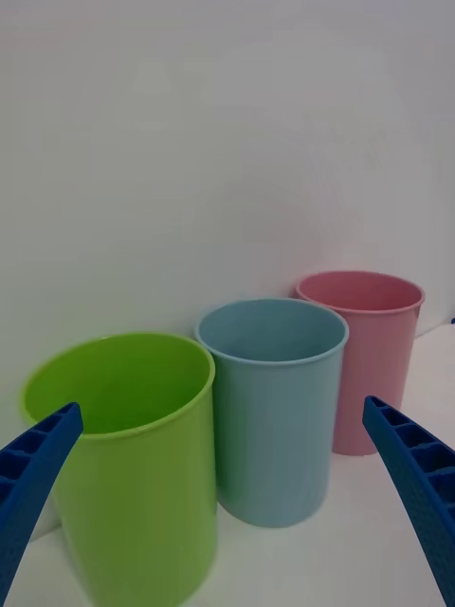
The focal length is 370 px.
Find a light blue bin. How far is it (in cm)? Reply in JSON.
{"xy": [275, 389], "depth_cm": 35.1}
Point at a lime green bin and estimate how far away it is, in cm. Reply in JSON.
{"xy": [137, 503], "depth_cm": 29.2}
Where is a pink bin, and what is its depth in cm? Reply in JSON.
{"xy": [381, 319], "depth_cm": 43.8}
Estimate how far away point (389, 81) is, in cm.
53.4
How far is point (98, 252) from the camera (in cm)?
37.5
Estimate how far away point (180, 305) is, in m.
0.449
